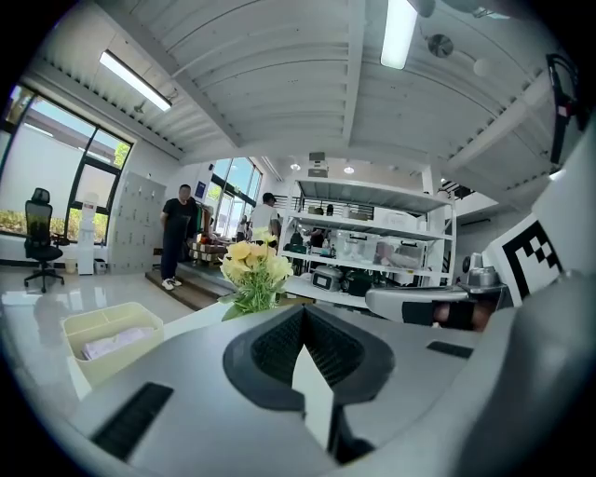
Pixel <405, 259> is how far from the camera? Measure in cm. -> Approximately 113cm.
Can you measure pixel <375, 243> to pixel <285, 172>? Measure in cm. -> Approximately 743cm.
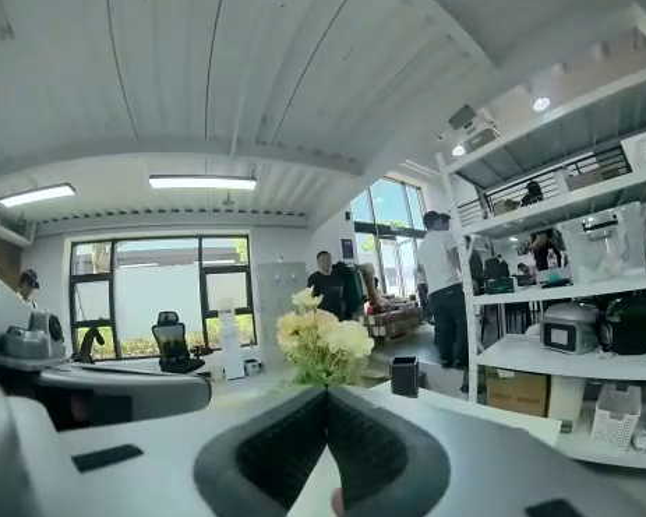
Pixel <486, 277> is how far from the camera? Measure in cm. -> Approximately 107cm.
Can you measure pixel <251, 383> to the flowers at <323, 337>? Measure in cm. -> Approximately 304cm.
